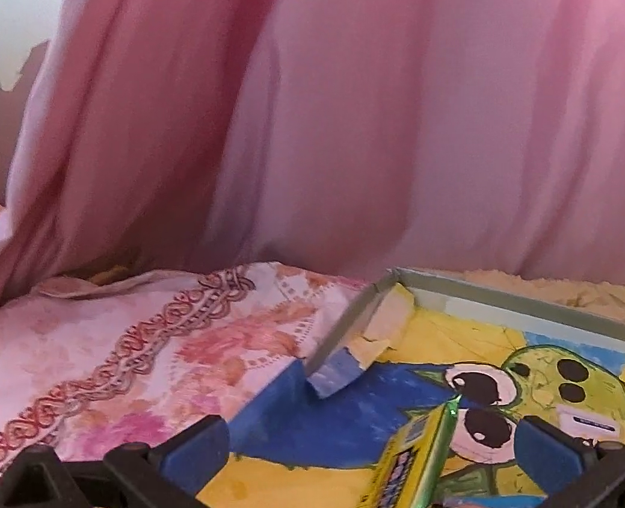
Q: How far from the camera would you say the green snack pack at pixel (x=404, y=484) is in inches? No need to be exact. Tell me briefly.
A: Depth: 7 inches.
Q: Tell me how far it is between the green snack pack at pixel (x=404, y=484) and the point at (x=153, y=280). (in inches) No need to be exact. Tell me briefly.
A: About 14 inches, straight-line.
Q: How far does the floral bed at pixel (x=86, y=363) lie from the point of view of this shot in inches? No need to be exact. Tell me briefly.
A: It's about 13 inches away.
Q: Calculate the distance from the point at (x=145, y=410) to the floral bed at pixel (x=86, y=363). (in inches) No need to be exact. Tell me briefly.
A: Straight line: 4 inches.
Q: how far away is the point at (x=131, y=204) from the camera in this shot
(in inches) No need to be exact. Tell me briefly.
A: That's 19 inches.
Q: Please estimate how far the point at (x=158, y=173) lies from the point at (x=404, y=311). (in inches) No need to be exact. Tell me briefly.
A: Best guess: 13 inches.
